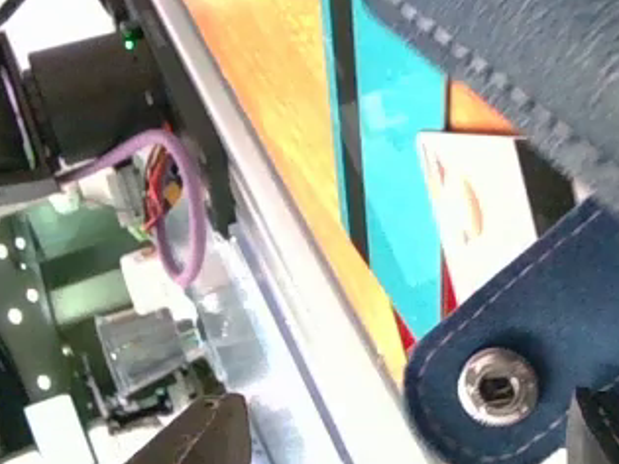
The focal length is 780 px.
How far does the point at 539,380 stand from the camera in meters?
0.090

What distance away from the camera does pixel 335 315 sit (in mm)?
266

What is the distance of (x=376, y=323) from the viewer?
219 millimetres

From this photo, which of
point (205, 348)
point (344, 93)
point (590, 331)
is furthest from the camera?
point (205, 348)

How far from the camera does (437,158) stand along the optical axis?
0.442 ft

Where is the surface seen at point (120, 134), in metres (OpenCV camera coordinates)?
(-0.097, -0.051, 0.413)

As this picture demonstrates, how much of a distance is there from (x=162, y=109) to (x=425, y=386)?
1.115ft

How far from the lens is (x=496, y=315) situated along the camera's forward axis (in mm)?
90

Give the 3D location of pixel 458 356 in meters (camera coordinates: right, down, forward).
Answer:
(0.018, 0.015, 0.092)

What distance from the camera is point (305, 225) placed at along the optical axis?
0.884 feet

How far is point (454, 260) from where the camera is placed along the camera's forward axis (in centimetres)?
14.3

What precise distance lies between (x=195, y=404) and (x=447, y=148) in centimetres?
6.1

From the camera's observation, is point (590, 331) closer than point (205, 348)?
Yes

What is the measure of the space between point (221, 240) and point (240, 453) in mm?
313

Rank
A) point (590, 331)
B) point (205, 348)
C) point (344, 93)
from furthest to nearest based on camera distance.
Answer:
1. point (205, 348)
2. point (344, 93)
3. point (590, 331)

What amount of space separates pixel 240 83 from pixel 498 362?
206 mm

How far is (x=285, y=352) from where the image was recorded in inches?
14.40

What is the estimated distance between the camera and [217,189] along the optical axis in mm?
373

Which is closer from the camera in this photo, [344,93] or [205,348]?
[344,93]

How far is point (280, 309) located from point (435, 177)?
226 millimetres

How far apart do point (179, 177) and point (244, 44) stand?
159 mm

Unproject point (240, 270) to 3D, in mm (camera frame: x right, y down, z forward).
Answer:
(-34, 19, 407)
